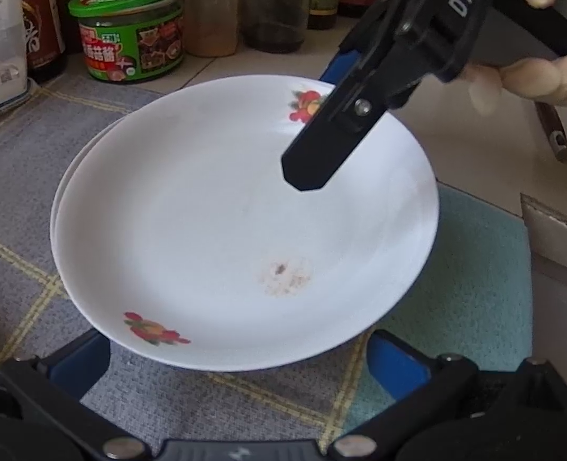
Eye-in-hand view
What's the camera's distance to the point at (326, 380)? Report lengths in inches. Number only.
6.8
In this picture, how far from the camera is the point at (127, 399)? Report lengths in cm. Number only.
15.4
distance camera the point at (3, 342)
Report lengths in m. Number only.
0.158
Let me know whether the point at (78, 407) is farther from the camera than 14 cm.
No
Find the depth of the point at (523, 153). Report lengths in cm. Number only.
32.5
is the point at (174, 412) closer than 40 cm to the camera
Yes
